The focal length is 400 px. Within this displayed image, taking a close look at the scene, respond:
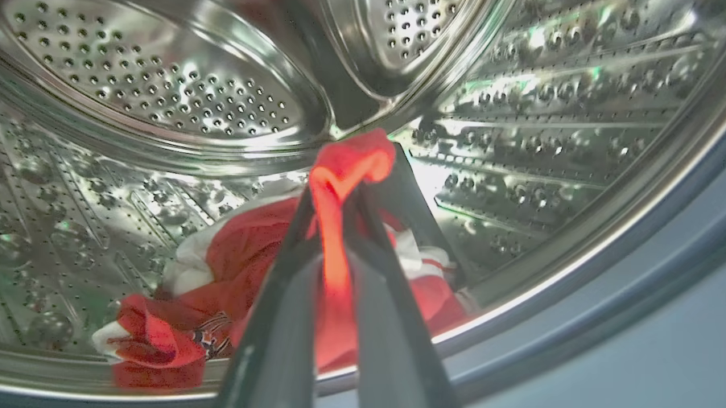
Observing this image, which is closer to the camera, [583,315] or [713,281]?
[713,281]

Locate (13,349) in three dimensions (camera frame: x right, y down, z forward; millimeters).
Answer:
(-149, 63, 165)

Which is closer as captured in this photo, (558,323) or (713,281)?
(713,281)

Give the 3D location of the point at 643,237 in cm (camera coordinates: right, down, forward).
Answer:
(12.3, 1.5, 18.1)

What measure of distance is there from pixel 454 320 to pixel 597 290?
77 millimetres

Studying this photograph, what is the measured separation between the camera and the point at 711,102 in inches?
6.34

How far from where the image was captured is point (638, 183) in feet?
0.635

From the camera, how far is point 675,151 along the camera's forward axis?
0.175m

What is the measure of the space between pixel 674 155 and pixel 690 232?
37 mm

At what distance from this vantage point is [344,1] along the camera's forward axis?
14.59 inches

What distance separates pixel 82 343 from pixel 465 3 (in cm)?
41.4

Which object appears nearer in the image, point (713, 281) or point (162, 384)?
point (713, 281)

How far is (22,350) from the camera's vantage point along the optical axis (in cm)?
16.7

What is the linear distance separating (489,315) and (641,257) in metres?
0.081

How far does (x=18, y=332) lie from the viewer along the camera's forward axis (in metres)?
0.171

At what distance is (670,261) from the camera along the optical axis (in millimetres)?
165

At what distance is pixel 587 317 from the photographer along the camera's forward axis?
0.629 ft

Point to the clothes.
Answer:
(234, 264)
